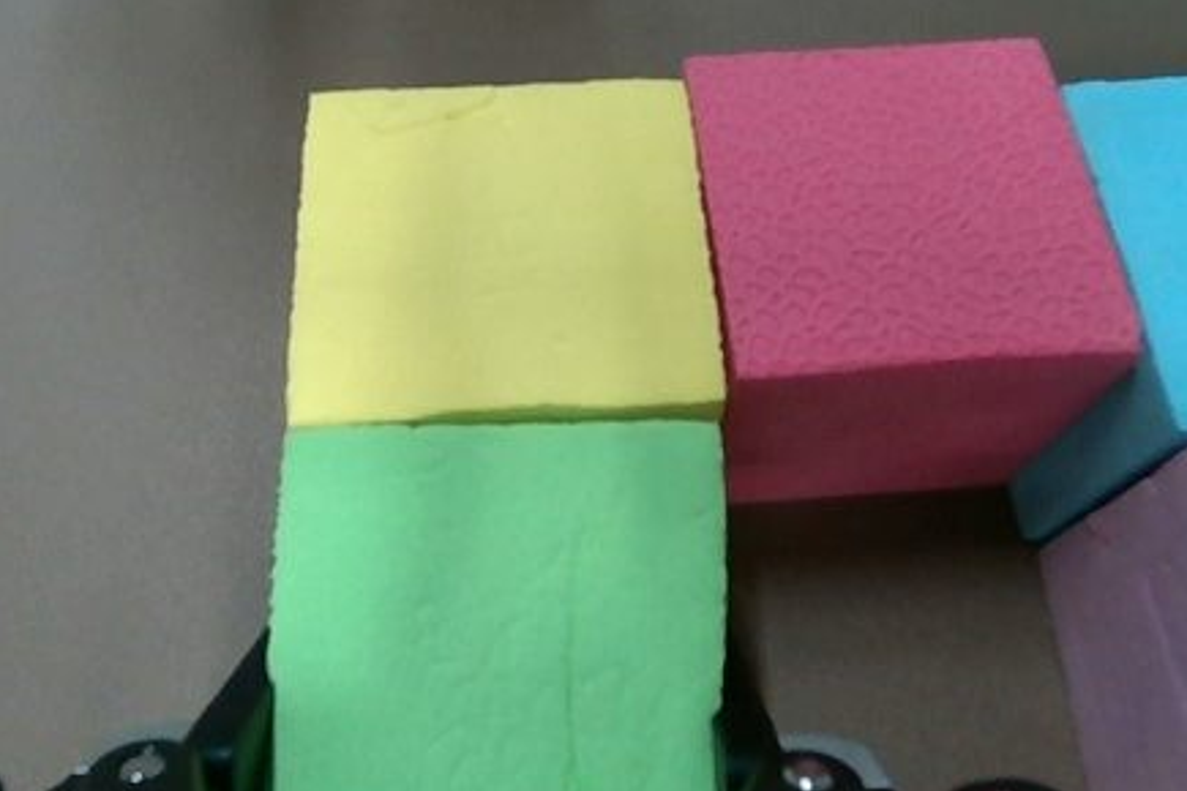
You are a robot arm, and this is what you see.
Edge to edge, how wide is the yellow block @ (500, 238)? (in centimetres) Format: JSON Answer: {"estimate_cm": 6.1}
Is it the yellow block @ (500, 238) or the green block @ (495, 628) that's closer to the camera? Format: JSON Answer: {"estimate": "green block"}
